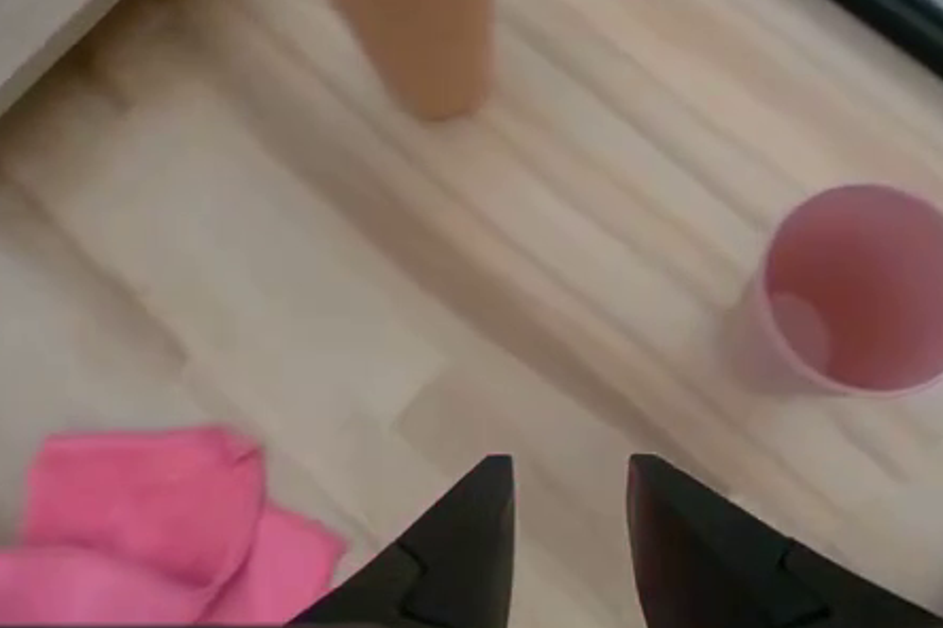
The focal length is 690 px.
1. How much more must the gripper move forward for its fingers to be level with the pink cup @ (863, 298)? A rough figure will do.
21 centimetres.
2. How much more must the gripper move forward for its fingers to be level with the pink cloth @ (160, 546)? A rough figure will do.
19 centimetres.
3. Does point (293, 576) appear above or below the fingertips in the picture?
Point (293, 576) appears below the fingertips in the picture.
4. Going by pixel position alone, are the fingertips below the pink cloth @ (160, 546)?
No.
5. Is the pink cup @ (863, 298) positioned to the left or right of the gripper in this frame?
Should be right.
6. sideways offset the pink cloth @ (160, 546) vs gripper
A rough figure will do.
Around 19 centimetres to the left.
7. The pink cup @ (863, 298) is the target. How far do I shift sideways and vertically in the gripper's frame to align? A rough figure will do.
It's 15 centimetres to the right and 3 centimetres down in the gripper's frame.
